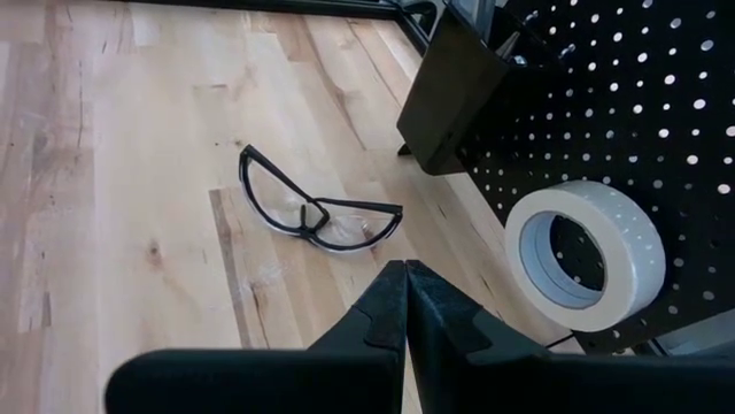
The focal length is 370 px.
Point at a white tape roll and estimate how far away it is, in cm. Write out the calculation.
Position in the image: (586, 309)
Endpoints: (547, 189), (621, 318)
Span in pixels = √((621 - 547)² + (318 - 189)²) = 149 px
True span ≈ 10.6 cm
Distance from the camera = focal length · true span / span in pixels = 370 · 10.6 / 149 = 26.3 cm
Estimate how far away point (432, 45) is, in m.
0.327
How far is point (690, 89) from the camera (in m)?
0.235
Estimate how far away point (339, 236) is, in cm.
36.0
